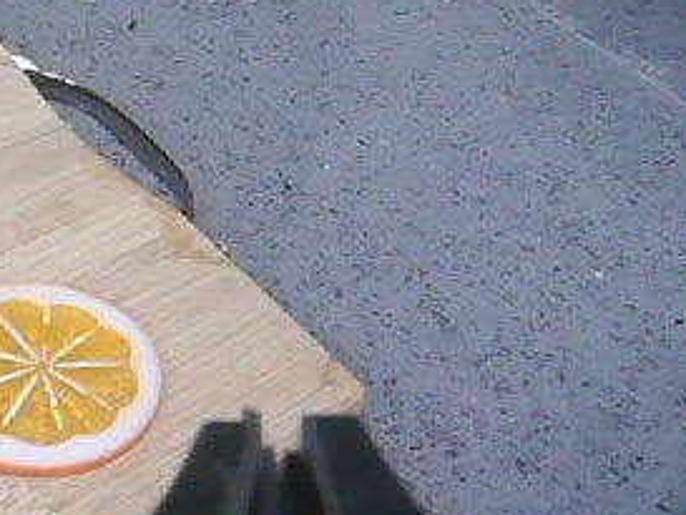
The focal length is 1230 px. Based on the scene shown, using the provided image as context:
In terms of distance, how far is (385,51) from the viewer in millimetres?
454

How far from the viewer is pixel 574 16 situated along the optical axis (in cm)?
50.1

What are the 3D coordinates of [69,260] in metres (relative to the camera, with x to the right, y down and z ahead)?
(-0.072, 0.001, 0.322)

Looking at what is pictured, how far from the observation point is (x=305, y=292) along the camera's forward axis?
35.7cm

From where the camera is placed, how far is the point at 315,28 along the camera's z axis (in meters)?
0.455

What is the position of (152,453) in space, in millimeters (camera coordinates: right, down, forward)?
(-44, 45, 285)

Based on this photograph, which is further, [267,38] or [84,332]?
[267,38]

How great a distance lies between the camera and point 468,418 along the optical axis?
337 mm

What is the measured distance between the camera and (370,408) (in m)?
0.332

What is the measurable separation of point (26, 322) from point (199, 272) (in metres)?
0.051

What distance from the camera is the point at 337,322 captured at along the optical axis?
1.153 ft

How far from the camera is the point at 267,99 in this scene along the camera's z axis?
1.375 feet

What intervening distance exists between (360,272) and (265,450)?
0.816ft

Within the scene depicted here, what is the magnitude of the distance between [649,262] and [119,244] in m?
0.174

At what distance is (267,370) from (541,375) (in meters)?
0.088

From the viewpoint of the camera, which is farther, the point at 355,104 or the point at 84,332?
the point at 355,104

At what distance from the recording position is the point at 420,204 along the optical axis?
0.396 m

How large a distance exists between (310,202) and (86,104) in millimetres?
78

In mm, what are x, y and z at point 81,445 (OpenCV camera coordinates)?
(-59, 43, 278)

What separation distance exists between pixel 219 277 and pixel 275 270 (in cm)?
3.4
